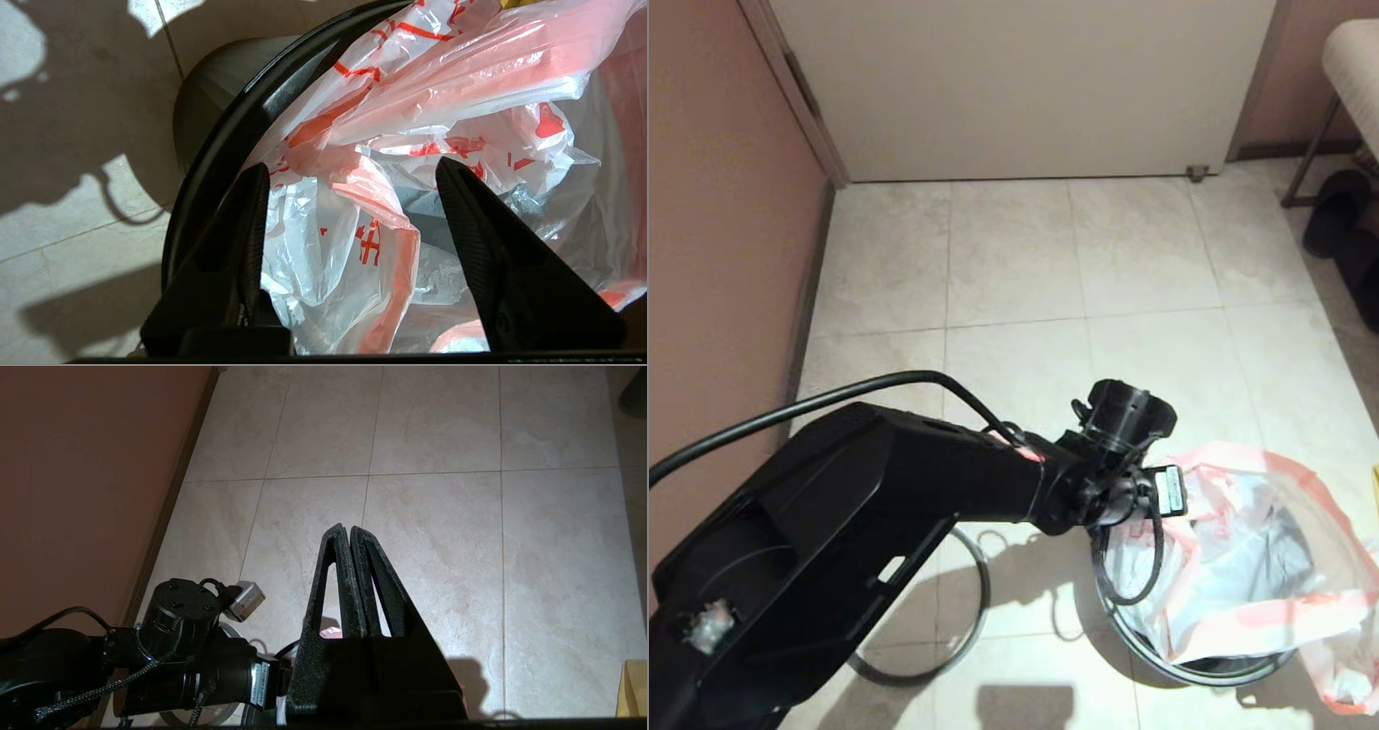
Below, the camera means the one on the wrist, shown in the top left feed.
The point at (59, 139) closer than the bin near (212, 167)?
no
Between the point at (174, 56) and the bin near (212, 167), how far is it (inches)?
Approximately 10.9 in.
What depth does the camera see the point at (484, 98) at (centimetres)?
12.8 cm or so.
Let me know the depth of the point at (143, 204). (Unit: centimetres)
About 37.3 cm.
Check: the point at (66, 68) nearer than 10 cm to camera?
no
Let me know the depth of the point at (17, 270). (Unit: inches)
Around 12.8 in.
